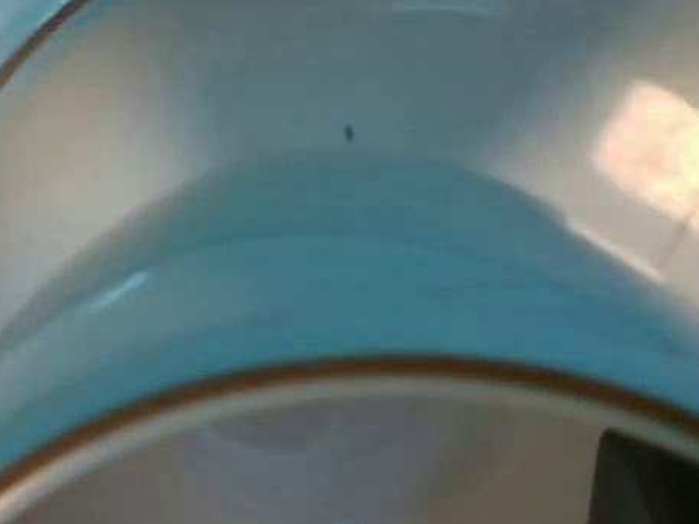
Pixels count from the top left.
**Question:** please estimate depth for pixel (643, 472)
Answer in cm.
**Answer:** About 11.1 cm from the camera.

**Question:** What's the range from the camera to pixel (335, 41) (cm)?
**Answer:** That's 15.9 cm.

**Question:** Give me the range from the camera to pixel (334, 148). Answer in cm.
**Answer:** Looks like 16.4 cm.

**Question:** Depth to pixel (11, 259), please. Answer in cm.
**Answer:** Looks like 16.1 cm.

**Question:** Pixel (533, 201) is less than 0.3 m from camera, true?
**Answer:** yep

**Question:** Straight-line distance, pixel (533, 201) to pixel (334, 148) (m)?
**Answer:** My estimate is 0.024 m.

